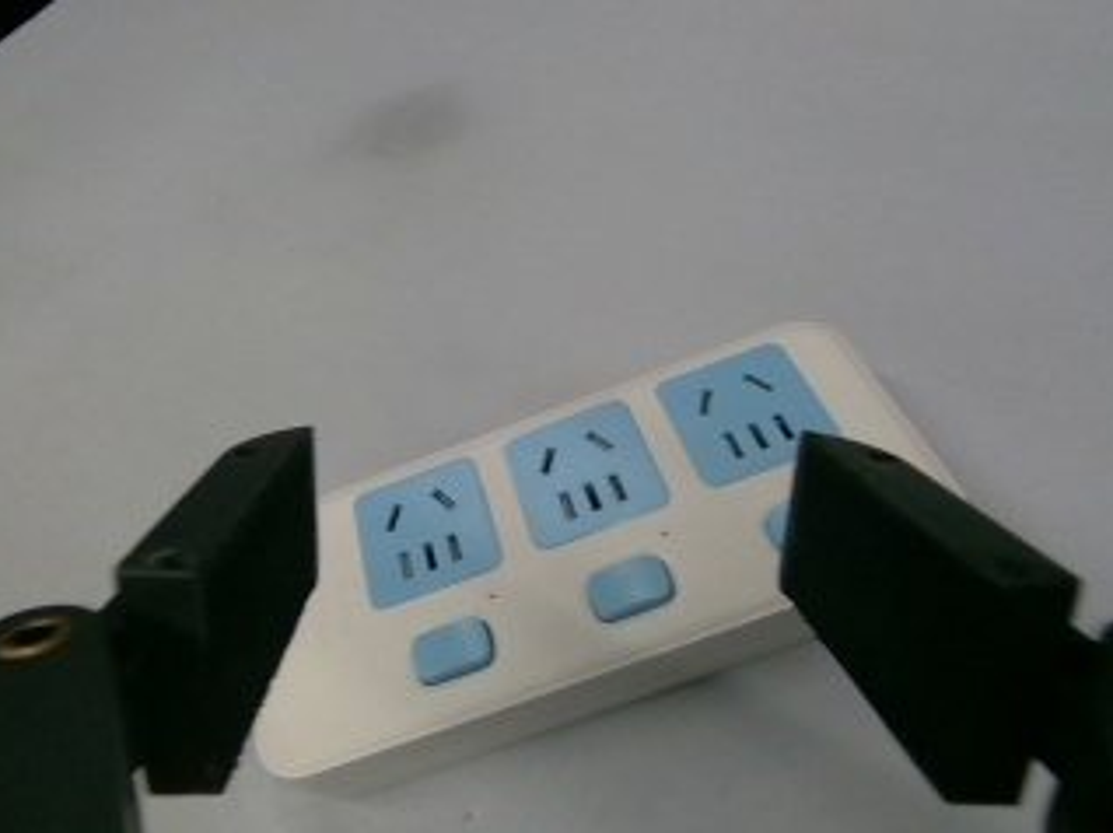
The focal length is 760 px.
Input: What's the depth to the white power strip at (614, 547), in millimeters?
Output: 174
